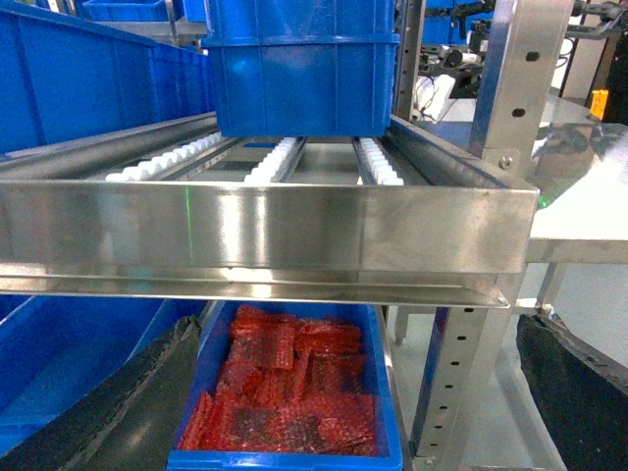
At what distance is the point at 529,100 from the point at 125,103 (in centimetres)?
61.5

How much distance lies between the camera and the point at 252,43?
691mm

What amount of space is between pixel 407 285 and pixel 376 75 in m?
0.483

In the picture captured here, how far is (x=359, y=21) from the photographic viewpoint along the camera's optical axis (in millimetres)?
670

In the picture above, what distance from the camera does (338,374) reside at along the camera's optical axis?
831mm

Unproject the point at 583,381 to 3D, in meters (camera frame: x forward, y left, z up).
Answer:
(0.079, -0.053, -0.028)

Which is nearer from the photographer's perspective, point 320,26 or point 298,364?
point 320,26

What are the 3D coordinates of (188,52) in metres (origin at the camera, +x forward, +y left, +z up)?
(0.892, 0.298, 0.432)

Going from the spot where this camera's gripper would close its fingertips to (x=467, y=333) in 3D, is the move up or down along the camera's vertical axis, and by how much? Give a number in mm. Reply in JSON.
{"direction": "down", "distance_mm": 102}

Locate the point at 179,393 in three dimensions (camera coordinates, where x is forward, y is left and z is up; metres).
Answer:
(0.088, 0.032, -0.034)

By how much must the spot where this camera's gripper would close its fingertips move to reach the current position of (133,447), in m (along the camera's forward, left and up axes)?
(-0.031, 0.043, -0.014)

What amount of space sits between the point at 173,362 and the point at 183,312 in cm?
99.1

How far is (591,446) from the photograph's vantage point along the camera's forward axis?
3.06 inches

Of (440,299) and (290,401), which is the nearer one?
(440,299)

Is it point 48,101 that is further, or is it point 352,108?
point 352,108

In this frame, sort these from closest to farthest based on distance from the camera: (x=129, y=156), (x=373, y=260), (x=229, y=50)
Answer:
1. (x=373, y=260)
2. (x=129, y=156)
3. (x=229, y=50)

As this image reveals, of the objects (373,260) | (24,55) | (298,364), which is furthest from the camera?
(298,364)

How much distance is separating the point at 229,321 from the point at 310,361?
0.216 meters

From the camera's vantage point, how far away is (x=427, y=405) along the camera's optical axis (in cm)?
62.7

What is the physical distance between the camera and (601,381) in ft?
0.248

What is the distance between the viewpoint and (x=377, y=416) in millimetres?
666

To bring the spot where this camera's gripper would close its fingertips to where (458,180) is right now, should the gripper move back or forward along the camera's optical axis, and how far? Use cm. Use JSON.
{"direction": "forward", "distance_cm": 30.7}

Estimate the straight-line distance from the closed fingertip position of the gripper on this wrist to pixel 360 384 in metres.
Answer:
0.799

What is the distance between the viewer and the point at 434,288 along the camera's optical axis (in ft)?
1.171

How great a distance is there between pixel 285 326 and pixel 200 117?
0.520 m

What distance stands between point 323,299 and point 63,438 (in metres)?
0.299

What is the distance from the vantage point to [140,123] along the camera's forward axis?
0.722m
